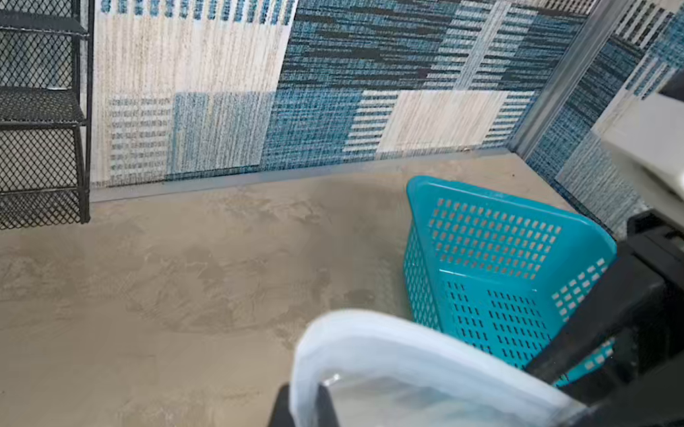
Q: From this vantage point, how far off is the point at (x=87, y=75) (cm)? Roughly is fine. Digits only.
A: 39
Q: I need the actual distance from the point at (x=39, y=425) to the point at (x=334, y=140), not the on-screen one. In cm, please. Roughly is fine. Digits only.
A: 47
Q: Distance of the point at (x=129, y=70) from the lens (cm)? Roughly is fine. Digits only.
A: 45
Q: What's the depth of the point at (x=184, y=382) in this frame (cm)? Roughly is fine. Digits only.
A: 40
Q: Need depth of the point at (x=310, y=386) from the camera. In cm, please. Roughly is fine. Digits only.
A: 9
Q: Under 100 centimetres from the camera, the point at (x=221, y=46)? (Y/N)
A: Y.
